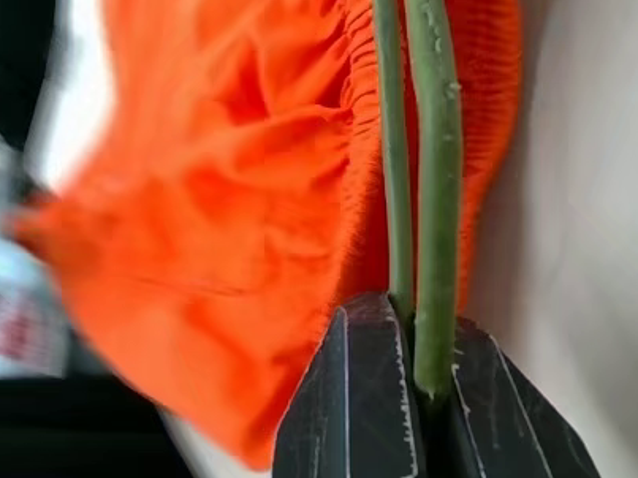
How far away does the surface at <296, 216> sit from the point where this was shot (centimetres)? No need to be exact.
17
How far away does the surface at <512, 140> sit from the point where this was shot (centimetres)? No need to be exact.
14
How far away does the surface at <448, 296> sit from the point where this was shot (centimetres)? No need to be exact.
7
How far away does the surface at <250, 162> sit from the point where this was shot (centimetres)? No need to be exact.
19
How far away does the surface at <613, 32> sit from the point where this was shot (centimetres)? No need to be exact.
12
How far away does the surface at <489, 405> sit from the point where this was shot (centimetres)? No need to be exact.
6
